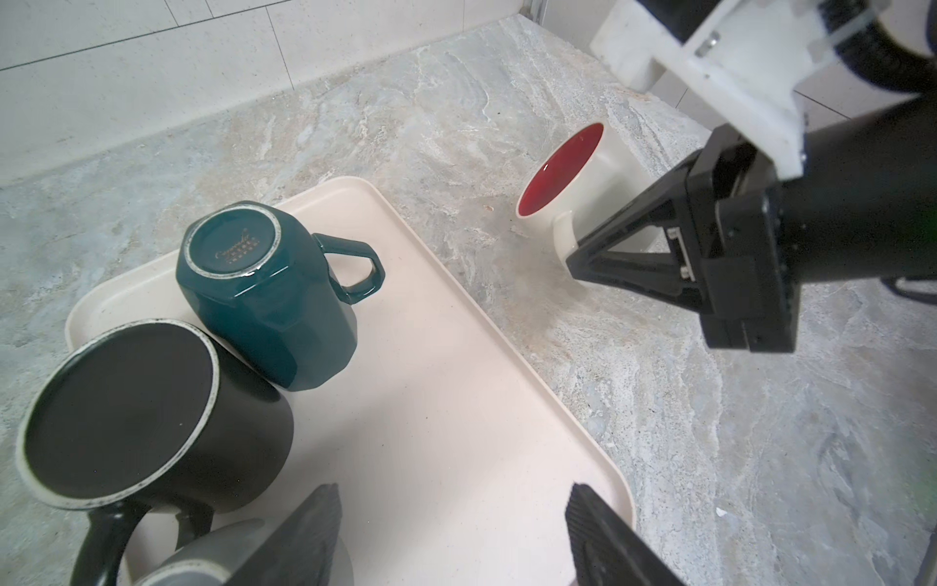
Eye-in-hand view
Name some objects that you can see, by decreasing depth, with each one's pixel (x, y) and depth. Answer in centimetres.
1. beige tray: [451, 461], 22.7 cm
2. dark green mug: [251, 272], 15.9 cm
3. black mug: [145, 416], 14.2 cm

